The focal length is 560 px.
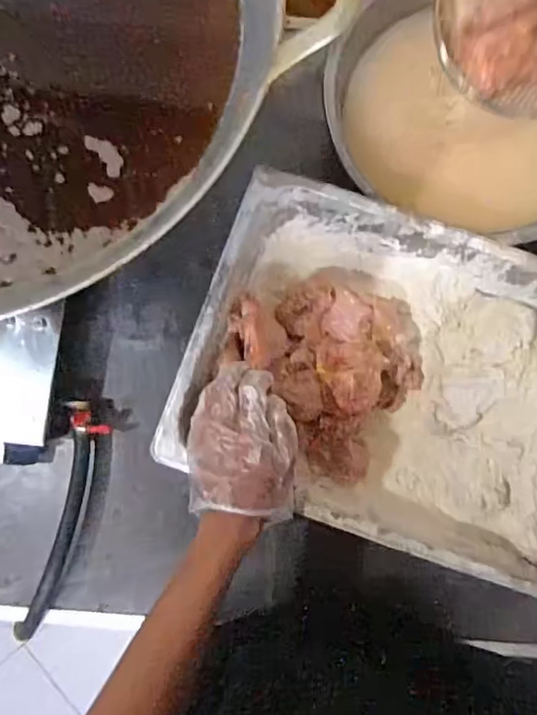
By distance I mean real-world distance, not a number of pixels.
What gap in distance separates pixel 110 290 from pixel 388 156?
38.7 cm

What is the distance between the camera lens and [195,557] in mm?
504

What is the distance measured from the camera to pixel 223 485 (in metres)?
0.519

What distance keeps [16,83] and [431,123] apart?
0.457 m

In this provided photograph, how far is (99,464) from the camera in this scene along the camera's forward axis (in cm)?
70.4

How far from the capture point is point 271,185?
577mm

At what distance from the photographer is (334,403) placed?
0.624 meters

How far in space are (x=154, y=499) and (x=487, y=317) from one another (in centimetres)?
46.6

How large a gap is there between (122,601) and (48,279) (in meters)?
0.420

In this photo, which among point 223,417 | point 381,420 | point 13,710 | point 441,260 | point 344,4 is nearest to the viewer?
point 344,4

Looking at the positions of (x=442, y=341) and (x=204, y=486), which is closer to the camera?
(x=204, y=486)

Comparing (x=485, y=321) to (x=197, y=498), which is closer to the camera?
(x=197, y=498)

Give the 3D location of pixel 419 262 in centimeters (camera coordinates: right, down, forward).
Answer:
(17.8, -11.0, 64.1)

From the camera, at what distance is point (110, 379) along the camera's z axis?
0.724 meters

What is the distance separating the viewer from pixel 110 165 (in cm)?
48.3

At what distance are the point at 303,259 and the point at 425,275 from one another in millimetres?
152

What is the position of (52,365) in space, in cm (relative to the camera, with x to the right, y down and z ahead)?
(-24.3, 0.9, 65.3)

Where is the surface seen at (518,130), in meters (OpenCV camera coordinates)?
(0.302, -0.274, 0.654)

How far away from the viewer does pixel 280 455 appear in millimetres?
520

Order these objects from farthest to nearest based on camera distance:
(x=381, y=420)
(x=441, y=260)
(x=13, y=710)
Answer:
1. (x=13, y=710)
2. (x=381, y=420)
3. (x=441, y=260)

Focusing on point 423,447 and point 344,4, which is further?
point 423,447

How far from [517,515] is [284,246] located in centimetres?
42.0

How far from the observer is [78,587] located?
68.9cm
